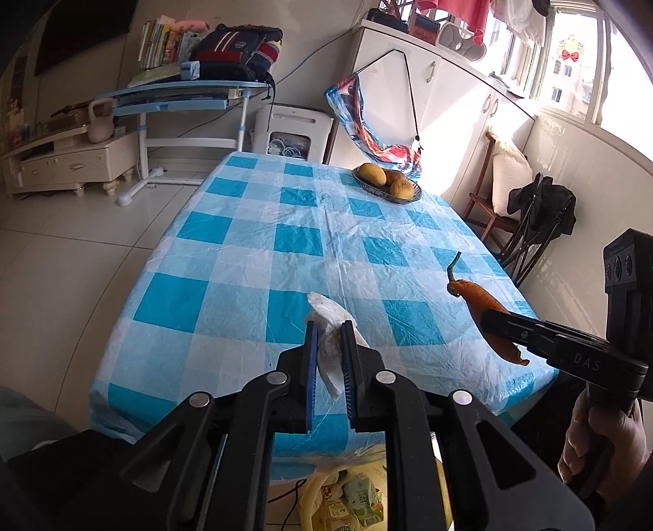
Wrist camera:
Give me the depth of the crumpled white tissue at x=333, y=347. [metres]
0.117 m.
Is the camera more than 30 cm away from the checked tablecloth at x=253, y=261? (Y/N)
N.
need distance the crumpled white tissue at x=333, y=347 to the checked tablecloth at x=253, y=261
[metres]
0.152 m.
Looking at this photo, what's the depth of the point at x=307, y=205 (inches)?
14.1 in.
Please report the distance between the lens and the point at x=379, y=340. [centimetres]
20.3 cm.
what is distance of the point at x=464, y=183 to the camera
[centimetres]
129.8 cm.
